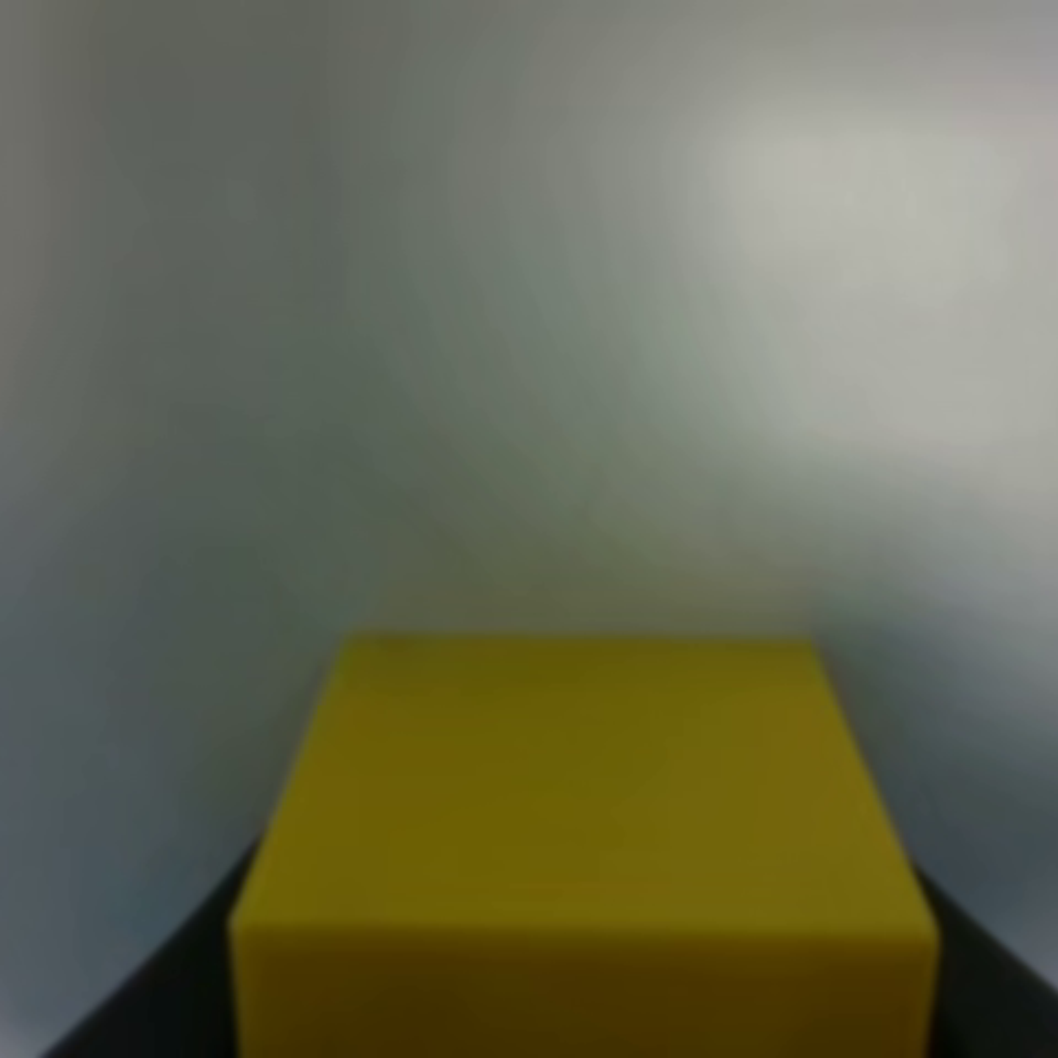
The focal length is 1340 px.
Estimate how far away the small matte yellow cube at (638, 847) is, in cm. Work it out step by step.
True size ≈ 4.1 cm
Edge pixels: (263, 847), (898, 847)
Size in pixels = 898 − 263 = 635 px
Distance from the camera = focal length × true size ÷ size in pixels = 1340 × 4.1 ÷ 635 = 8.7 cm
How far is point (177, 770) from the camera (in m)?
0.113
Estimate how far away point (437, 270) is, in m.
0.100
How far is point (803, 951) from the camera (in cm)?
8.0
